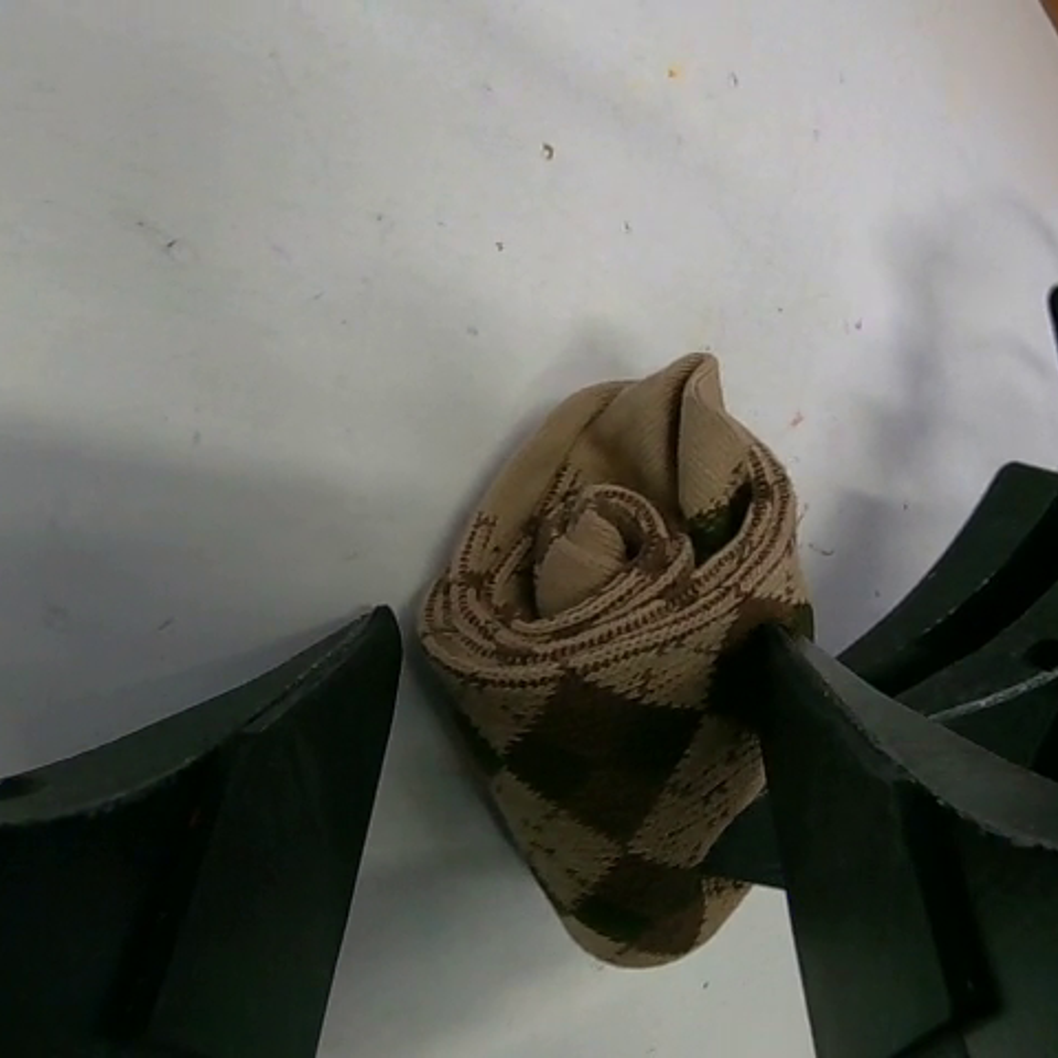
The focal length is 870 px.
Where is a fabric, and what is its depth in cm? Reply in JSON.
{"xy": [627, 549], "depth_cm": 14.9}
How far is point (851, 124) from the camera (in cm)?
24.3
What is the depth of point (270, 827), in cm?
9.6
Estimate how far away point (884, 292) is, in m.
0.265
